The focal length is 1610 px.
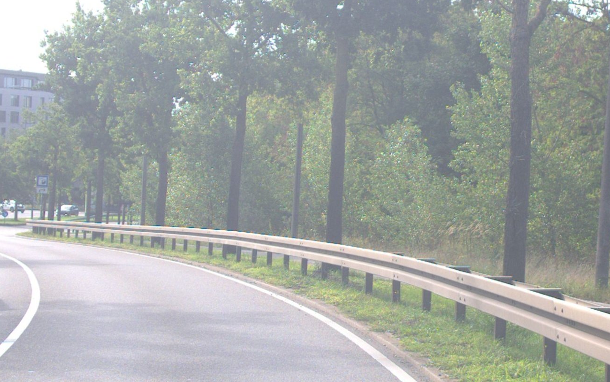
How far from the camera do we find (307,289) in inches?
957

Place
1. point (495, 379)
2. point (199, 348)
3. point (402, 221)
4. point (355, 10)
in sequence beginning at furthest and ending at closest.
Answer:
point (402, 221) > point (355, 10) > point (199, 348) > point (495, 379)

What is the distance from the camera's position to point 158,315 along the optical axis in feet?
66.1

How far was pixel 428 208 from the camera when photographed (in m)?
49.7

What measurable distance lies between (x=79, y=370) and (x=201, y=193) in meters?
59.8

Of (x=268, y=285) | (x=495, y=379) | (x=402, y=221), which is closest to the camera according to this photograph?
(x=495, y=379)

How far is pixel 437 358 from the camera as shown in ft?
46.8

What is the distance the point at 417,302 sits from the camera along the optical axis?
20.8 m

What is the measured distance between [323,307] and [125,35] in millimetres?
32008

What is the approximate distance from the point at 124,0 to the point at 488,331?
38.8 m

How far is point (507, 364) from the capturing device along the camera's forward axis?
13255mm

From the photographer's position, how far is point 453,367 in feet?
43.7

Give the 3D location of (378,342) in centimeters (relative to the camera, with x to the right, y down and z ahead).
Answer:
(75, 154, 1647)

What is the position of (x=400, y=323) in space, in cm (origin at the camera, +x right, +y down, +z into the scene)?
(104, 144, 1766)

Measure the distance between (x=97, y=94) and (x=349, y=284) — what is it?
39.9m

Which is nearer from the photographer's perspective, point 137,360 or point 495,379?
point 495,379

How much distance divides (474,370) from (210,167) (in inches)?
2267

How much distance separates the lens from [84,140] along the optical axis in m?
75.0

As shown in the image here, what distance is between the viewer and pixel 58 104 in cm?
7635

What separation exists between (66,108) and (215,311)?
1726 inches

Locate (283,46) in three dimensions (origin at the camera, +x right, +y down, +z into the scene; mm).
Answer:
(-567, -3697, 41531)

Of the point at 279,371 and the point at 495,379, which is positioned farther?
the point at 279,371

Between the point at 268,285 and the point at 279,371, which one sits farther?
the point at 268,285
